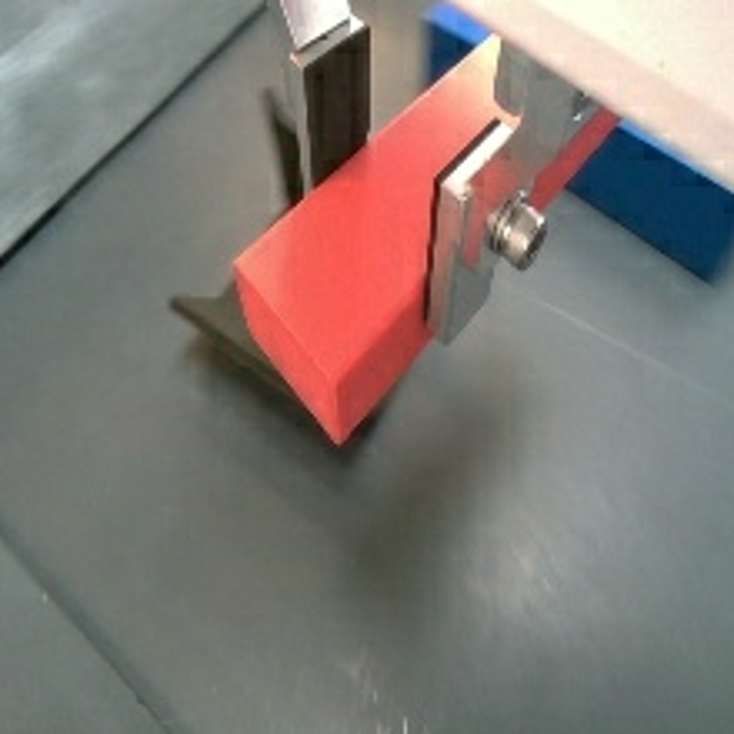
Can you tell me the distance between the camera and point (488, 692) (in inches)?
9.07

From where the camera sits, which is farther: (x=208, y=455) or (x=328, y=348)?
(x=208, y=455)

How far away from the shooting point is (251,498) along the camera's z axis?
277 millimetres

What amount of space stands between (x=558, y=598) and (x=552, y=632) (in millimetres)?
12

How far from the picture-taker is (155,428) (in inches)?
11.76

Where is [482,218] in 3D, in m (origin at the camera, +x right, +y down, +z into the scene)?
(0.024, -0.023, 0.108)

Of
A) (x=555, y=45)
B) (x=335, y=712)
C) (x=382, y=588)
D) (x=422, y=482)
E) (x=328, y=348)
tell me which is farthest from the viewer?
(x=422, y=482)

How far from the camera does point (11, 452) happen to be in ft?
0.984

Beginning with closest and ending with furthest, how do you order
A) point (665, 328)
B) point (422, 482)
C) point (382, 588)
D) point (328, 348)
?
point (328, 348)
point (382, 588)
point (422, 482)
point (665, 328)

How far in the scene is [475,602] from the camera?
0.247 metres

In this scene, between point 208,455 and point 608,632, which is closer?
point 608,632

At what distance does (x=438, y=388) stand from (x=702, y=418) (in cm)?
14.0

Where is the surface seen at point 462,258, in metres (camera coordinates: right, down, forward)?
(0.020, -0.018, 0.112)

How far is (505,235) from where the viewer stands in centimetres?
10.8

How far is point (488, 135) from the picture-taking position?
106mm

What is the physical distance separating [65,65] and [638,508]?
0.444m

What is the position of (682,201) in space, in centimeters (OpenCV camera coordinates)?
(18.3, -7.2, 29.7)

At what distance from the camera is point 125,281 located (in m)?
0.348

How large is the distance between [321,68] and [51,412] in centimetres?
26.6

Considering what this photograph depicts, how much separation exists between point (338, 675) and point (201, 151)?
0.304 meters

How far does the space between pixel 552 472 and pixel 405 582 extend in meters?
0.087

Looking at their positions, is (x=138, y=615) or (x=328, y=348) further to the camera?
(x=138, y=615)

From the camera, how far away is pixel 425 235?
13.2cm
